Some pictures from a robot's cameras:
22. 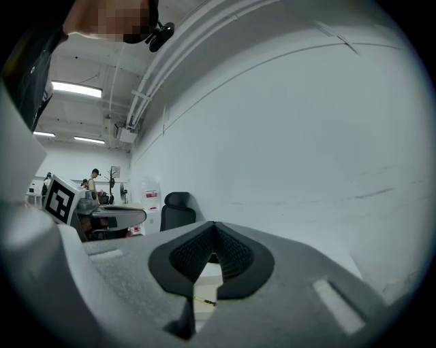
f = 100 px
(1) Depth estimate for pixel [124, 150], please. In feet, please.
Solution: 13.3 feet
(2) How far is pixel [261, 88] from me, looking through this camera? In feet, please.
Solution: 1.9 feet
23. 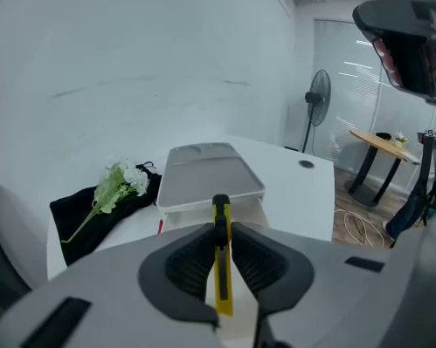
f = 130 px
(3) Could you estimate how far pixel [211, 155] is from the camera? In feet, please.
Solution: 1.2 feet
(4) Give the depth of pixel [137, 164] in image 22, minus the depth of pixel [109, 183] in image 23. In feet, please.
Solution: 8.5 feet
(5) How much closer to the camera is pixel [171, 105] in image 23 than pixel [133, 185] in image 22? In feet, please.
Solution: 8.9 feet
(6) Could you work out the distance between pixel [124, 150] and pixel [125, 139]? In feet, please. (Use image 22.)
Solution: 6.6 feet
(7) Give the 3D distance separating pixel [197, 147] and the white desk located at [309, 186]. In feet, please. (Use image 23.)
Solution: 1.2 feet
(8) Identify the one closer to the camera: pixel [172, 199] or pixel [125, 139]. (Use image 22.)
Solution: pixel [172, 199]
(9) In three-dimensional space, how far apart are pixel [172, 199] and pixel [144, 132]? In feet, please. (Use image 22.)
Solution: 9.2 feet
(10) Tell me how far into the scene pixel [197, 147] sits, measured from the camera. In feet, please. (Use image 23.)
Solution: 1.4 feet
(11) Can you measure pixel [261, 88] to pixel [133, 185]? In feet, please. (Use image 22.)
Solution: 14.4 feet
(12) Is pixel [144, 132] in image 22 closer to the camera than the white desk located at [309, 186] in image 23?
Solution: no
